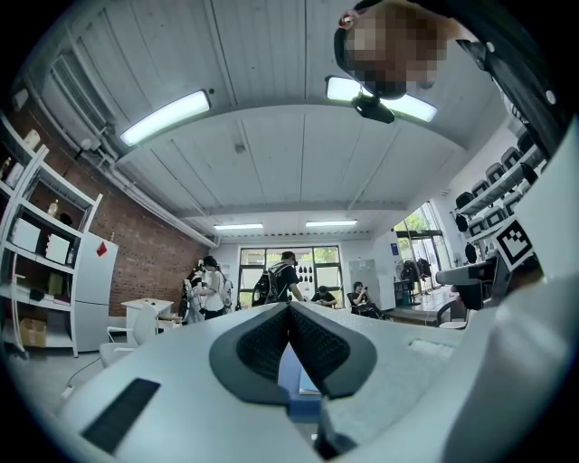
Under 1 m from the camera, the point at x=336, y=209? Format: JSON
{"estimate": false}
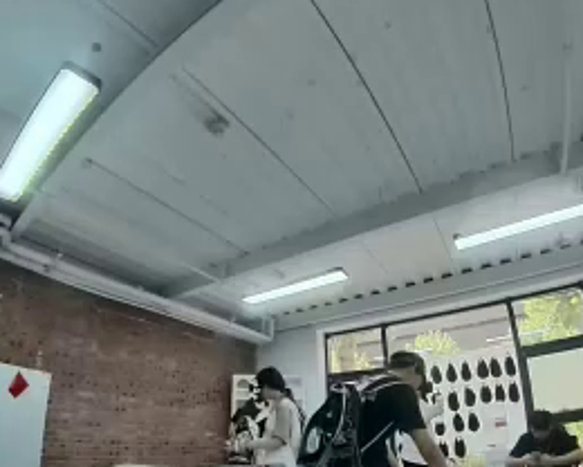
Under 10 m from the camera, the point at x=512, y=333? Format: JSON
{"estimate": true}
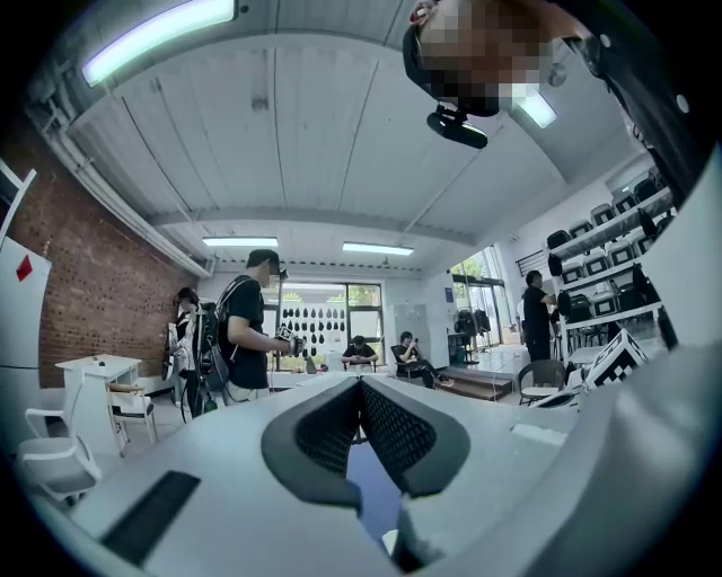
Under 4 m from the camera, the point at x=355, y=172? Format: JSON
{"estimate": true}
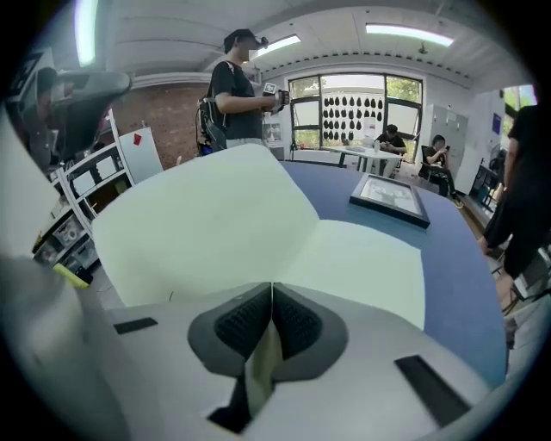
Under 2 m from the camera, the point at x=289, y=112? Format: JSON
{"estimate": false}
